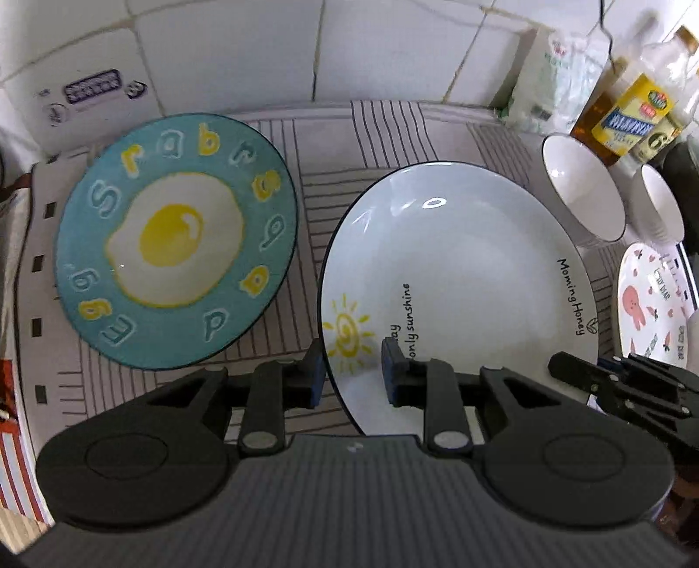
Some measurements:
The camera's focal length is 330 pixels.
Guess how far the point at (x=592, y=59) is from the lens. -> It's about 0.223 metres away.
The point at (x=534, y=314) — depth? -> Roughly 0.197 metres from the viewpoint.
Tell me how far into the scene the point at (x=528, y=17) sits, measured from the camera. -> It's about 0.210 metres away.
ok so the point at (x=506, y=105) and the point at (x=469, y=25), which one is further away from the camera in this shot -> The point at (x=506, y=105) is deeper.
What distance is the point at (x=336, y=28) from the camera at? -> It's 0.216 metres away.
Where along the depth axis is the point at (x=463, y=293), counting from the camera? -> It's about 0.190 metres away.
How far is the point at (x=506, y=105) to the point at (x=336, y=28)? -> Around 0.240 metres.
How far is the point at (x=592, y=59) from the point at (x=469, y=25)? -> That's roughly 0.153 metres.
